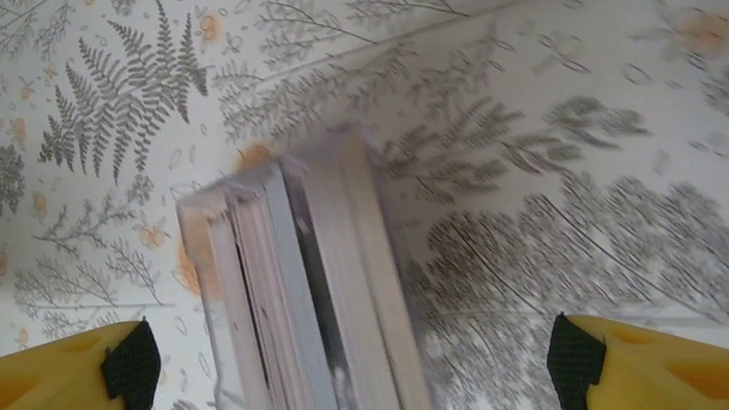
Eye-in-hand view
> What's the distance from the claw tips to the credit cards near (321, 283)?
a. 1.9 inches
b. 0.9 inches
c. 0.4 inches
a.
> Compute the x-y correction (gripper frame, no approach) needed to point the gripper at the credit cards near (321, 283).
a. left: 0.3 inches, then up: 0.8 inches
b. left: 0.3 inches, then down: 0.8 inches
b.
